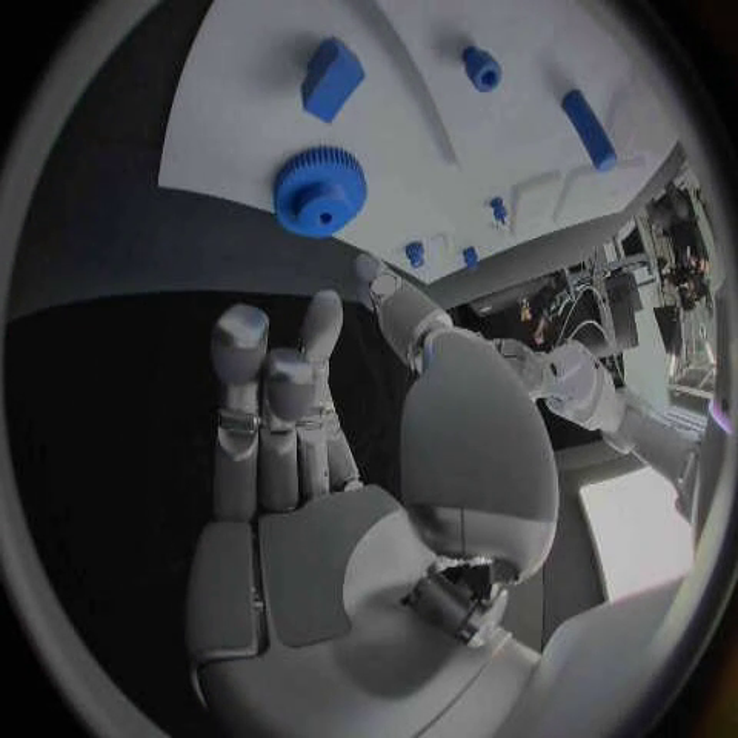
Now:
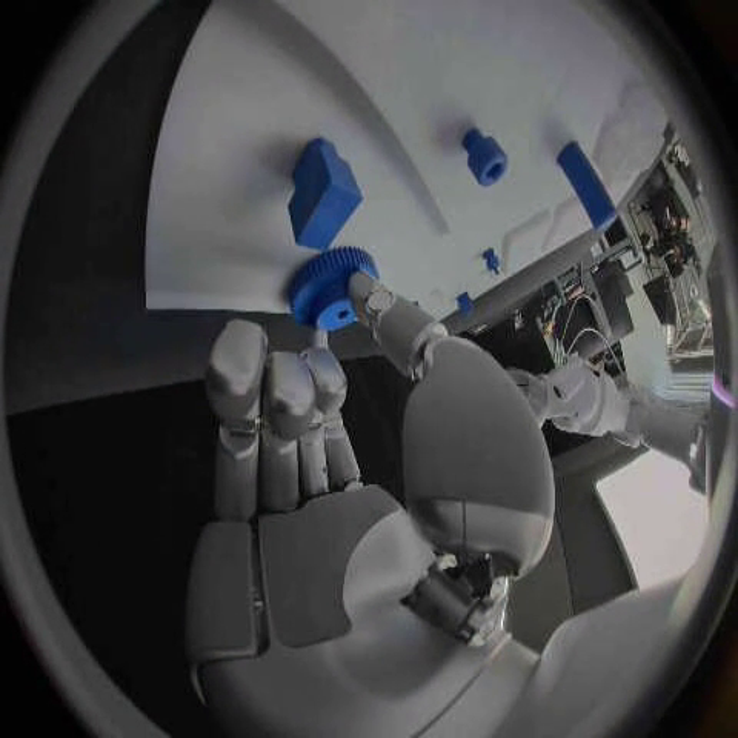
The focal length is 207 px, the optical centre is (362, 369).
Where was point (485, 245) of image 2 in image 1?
[492, 191]
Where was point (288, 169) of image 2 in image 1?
[304, 61]
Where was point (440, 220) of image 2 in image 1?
[446, 144]
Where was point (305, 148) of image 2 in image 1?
[320, 45]
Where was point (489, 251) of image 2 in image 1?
[497, 200]
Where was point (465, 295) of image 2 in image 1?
[471, 250]
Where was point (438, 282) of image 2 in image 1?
[444, 222]
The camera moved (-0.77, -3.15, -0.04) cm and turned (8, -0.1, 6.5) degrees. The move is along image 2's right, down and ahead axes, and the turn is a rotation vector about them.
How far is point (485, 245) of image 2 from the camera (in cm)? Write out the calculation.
Match in image 1: (492, 191)
Lens distortion: too large to triangulate
Estimated depth ≈ 16.1 cm
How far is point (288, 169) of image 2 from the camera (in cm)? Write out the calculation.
Match in image 1: (304, 61)
Lens distortion: too large to triangulate
Estimated depth ≈ 5.9 cm
